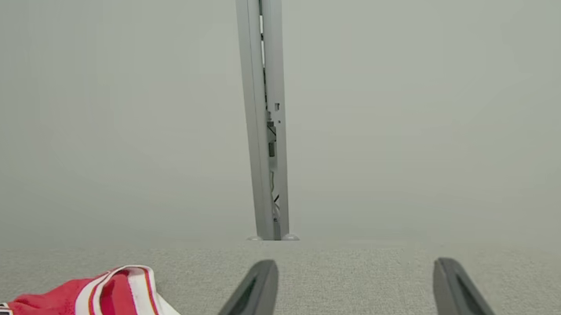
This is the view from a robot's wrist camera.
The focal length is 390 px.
Prompt: From the camera's point of view, is the point at (413,86) more than 50 cm away?
A) Yes
B) No
Response: A

Prompt: What's the camera's distance to the point at (5,118)?
A) 39.3 cm
B) 80.2 cm
Response: B

Prompt: Quick one: depth of the point at (508,26)?
A) 110.0 cm
B) 68.0 cm
Response: B

Prompt: what depth is the point at (407,41) at
A) 47.7 cm
B) 70.9 cm
Response: B

Prompt: How far does the camera sit from the point at (16,34)?
A) 76.9 cm
B) 46.0 cm
Response: A

